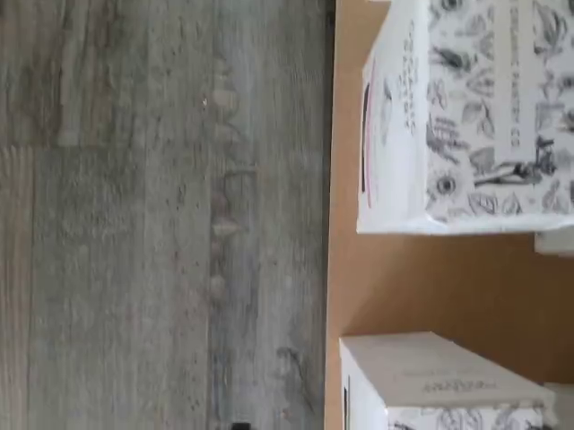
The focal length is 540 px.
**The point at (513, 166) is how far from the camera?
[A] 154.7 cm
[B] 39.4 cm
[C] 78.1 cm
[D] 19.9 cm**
[D]

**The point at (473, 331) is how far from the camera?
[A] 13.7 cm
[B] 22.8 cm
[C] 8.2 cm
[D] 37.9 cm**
[D]

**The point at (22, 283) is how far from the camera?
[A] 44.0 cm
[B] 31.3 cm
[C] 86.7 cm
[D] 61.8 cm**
[A]

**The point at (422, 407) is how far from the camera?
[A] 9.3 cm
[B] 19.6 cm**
[B]

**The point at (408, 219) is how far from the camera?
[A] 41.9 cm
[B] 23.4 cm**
[B]

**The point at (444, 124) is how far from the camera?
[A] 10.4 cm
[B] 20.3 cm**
[B]

